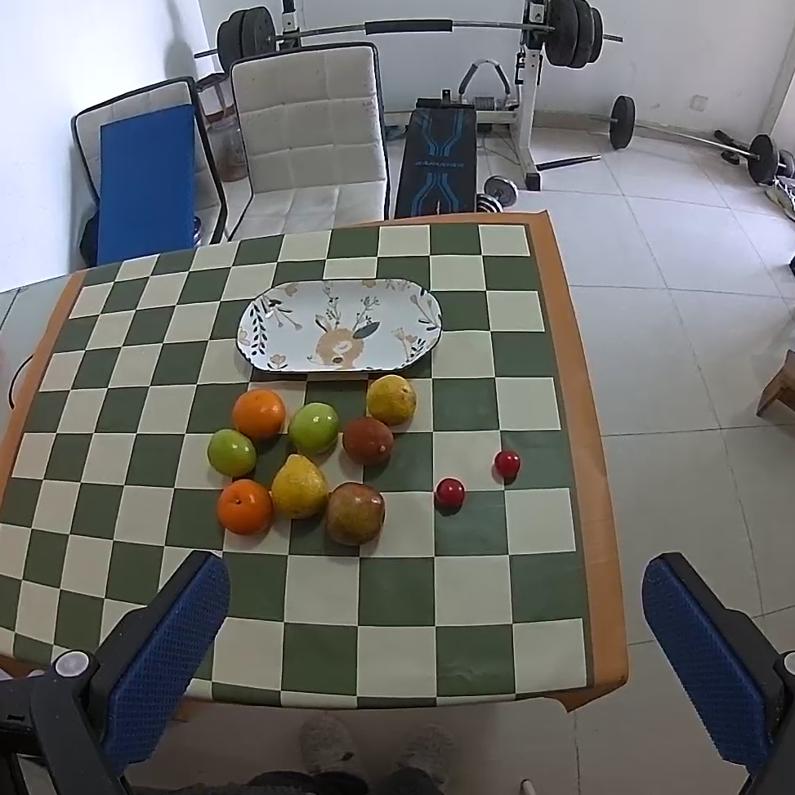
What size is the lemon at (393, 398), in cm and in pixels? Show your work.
Physical size ≈ 5.8 cm
Endpoints: (368, 412), (413, 389)
Size in pixels = sqrt((413 - 368)^2 + (412 - 389)^2) = 51 px
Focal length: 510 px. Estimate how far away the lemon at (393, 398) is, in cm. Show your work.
Distance = focal length * physical size / size in pixels = 510 * 5.8 / 51 = 58.0 cm
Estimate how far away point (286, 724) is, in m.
1.00
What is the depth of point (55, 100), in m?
0.90
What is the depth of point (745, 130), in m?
2.17
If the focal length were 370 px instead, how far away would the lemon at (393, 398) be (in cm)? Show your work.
Distance = focal length * physical size / size in pixels = 370 * 5.8 / 51 = 42.1 cm
